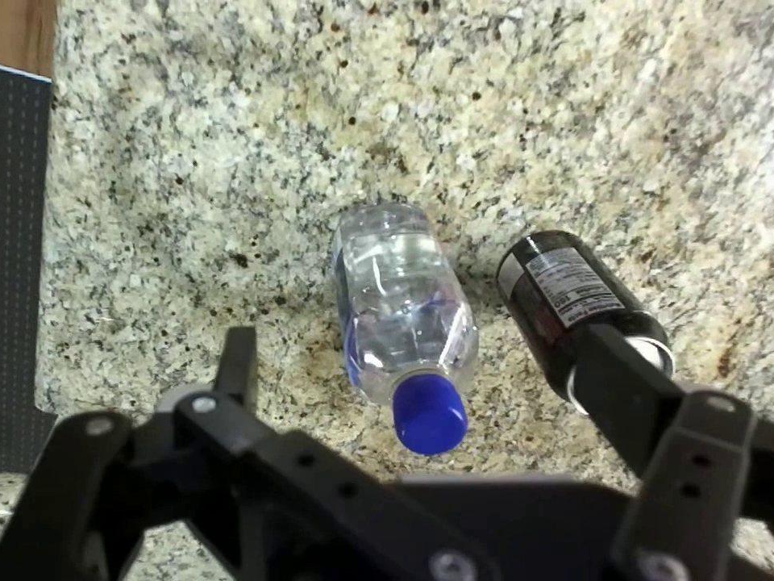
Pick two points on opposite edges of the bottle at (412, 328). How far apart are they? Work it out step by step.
Real size ~ 6.2 cm
Edge pixels: (342, 338), (474, 321)
Size in pixels = sqrt((474 - 342)**2 + (338 - 321)**2) = 133 px
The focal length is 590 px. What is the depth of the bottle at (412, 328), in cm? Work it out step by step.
Depth = focal length * real size / size in pixels = 590 * 6.2 / 133 = 27.5 cm
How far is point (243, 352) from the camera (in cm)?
14.1
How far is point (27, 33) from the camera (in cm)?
112.5
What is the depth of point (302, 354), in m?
0.45
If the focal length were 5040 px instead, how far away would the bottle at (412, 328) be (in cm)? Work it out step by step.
Depth = focal length * real size / size in pixels = 5040 * 6.2 / 133 = 234.9 cm
